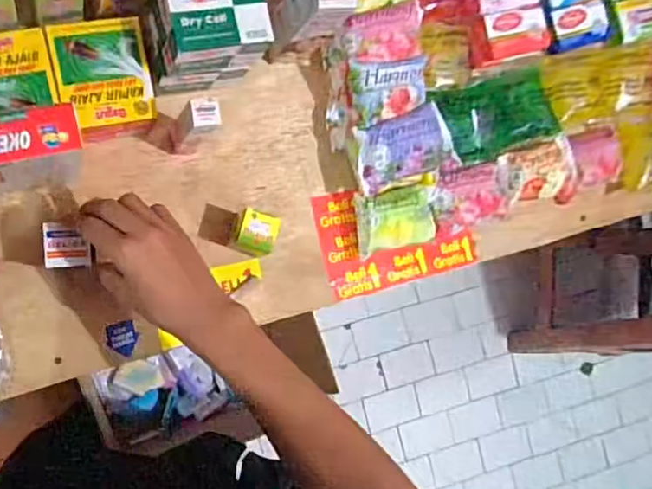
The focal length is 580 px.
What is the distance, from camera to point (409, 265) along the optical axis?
0.672 metres

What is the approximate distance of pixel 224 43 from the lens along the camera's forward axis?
0.510 meters

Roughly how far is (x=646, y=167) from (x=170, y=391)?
927mm

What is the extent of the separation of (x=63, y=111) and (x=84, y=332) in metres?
0.223

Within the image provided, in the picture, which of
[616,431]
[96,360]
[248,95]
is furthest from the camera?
[616,431]

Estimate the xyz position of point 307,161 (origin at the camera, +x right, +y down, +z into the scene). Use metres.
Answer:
(-0.025, -0.088, 0.642)

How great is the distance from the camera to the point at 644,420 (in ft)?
6.043

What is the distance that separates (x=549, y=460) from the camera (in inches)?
67.35

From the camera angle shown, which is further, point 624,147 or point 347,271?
point 624,147

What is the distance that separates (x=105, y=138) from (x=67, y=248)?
135mm

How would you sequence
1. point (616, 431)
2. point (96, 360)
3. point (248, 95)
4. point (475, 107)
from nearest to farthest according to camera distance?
1. point (96, 360)
2. point (248, 95)
3. point (475, 107)
4. point (616, 431)

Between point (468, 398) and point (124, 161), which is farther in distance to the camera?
point (468, 398)

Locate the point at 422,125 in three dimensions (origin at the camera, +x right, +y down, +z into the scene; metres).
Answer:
(0.088, -0.119, 0.637)

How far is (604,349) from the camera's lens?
1712 mm

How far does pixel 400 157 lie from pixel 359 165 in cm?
4.0

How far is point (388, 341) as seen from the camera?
1.539m

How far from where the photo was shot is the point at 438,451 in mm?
1561

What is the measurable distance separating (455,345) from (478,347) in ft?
0.244

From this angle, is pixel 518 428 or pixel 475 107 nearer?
pixel 475 107

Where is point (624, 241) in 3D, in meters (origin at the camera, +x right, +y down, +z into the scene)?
(0.793, 0.003, 1.855)

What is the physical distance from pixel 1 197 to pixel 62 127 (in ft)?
0.479

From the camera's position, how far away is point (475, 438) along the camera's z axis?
161.0 centimetres

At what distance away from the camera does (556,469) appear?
1.717 metres
